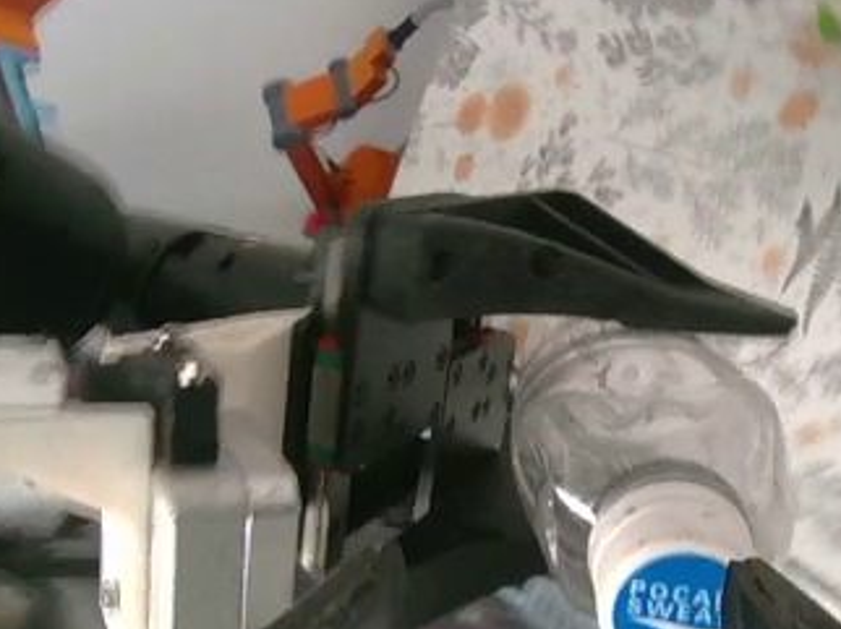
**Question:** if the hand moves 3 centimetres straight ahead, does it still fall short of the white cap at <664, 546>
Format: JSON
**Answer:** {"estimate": false}

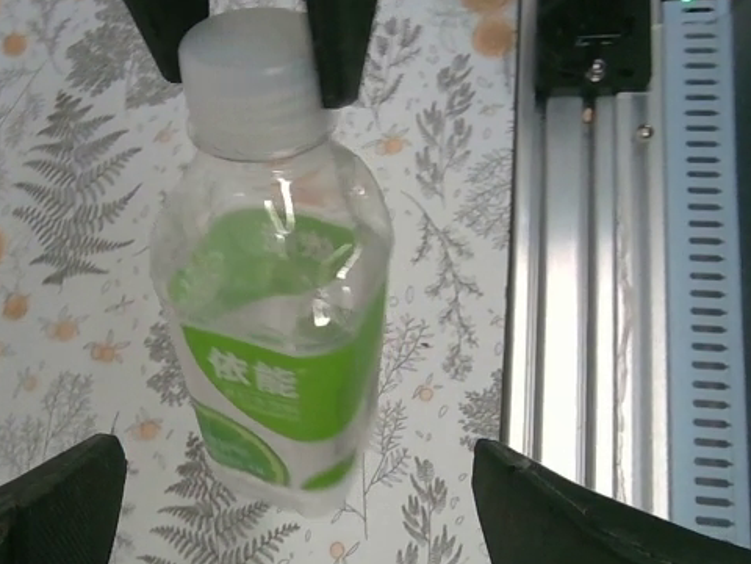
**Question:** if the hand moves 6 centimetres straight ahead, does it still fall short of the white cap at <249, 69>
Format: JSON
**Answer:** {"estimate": false}

